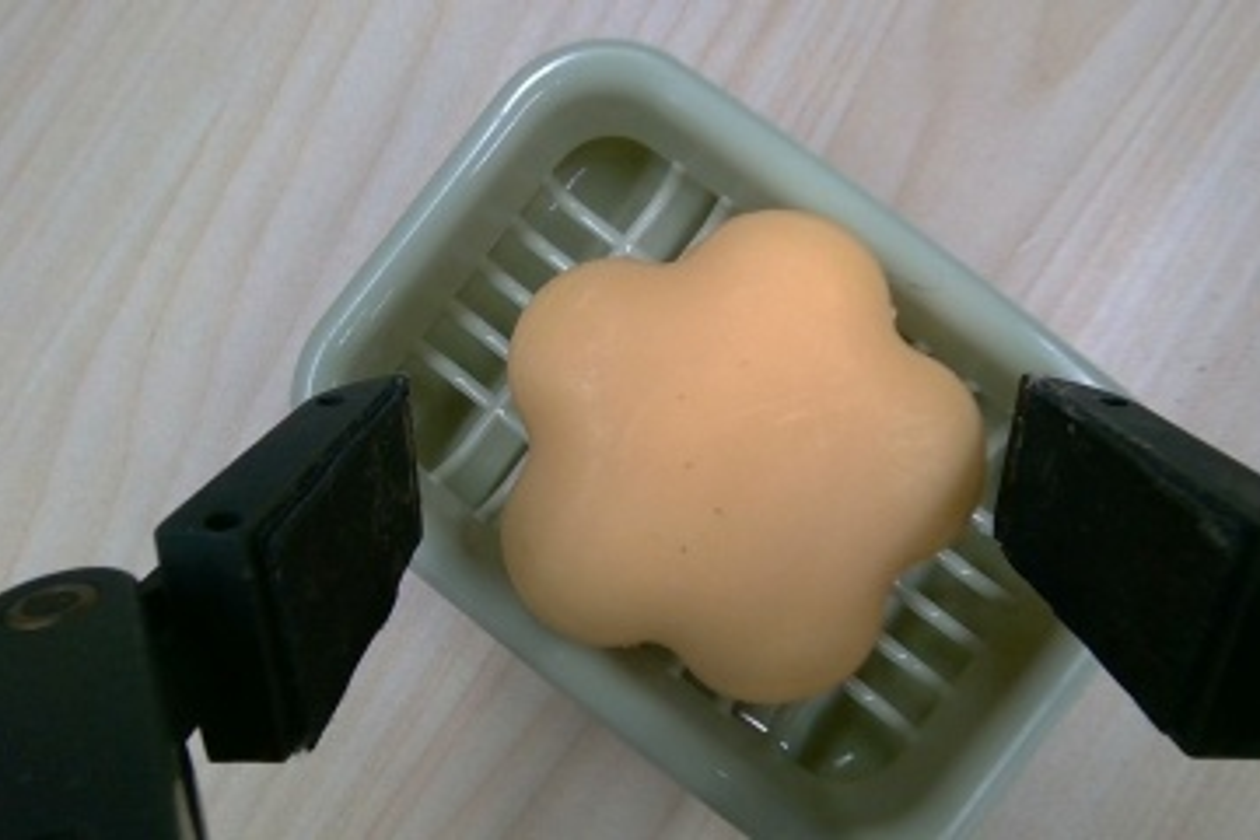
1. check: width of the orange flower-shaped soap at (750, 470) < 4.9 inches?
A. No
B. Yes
B. Yes
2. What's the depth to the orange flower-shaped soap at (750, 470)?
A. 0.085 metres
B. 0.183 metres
A. 0.085 metres
